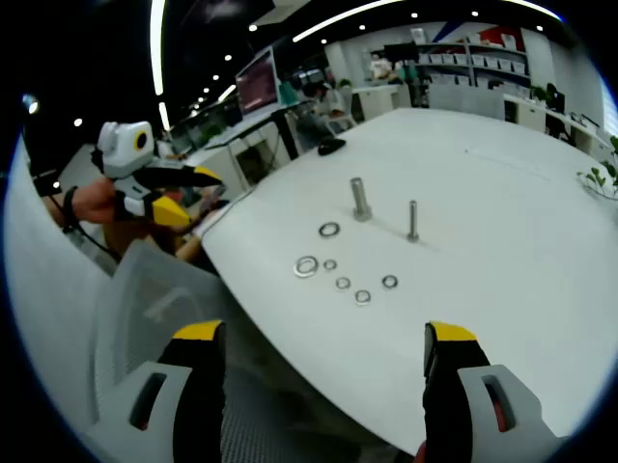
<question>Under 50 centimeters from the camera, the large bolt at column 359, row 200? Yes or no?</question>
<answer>yes</answer>
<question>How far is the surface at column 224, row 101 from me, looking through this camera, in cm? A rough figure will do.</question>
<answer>361</answer>
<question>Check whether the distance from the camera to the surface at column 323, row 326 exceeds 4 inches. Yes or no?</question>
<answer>yes</answer>
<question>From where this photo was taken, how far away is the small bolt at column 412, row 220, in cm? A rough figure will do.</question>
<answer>24</answer>
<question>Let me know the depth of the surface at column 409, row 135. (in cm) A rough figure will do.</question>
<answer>56</answer>
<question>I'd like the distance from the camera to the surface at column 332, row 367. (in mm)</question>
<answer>173</answer>
